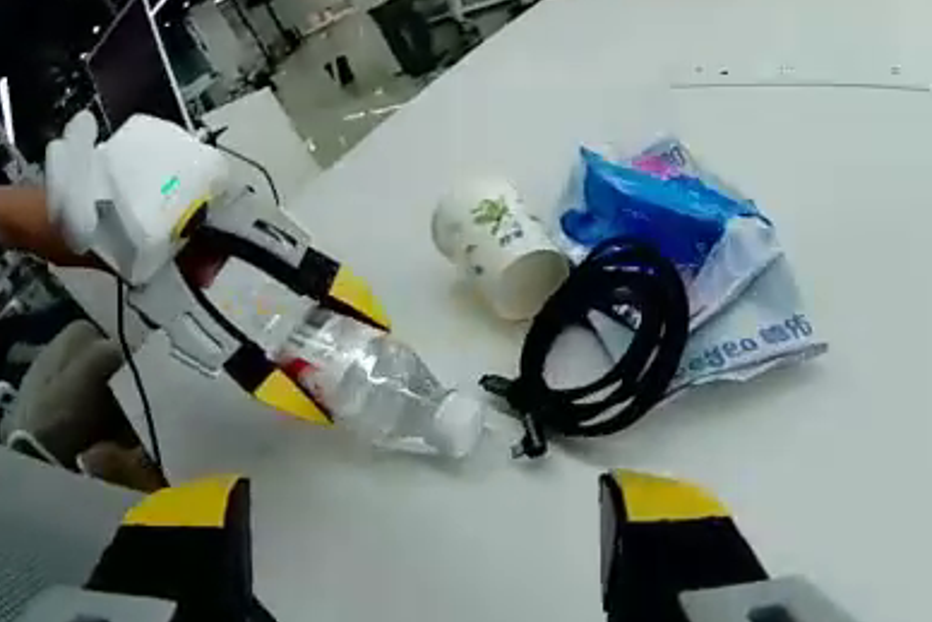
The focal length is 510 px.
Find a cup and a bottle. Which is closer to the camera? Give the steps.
Cup: pixel (500, 246), depth ≈ 29.1 cm
Bottle: pixel (366, 380), depth ≈ 25.0 cm
Comparison: 25.0 < 29.1
Closer to the camera: bottle
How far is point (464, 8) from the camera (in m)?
2.770
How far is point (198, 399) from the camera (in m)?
0.400
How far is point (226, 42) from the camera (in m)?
4.903
